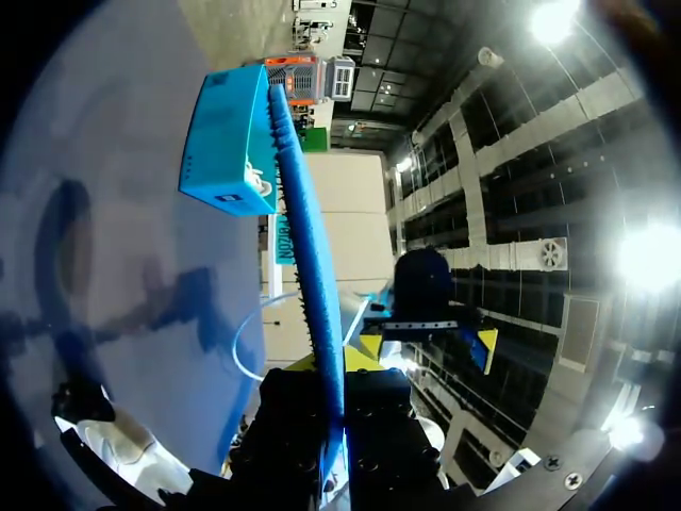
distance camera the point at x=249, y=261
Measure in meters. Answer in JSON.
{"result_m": 0.85}
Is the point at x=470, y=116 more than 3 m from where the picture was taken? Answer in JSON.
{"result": true}
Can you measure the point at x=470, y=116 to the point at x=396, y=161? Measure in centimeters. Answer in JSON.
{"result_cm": 387}
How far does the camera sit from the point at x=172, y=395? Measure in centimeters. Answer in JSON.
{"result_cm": 26}
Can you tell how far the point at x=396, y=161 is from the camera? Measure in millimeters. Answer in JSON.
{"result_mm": 8211}
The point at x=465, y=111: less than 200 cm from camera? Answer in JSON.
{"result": false}
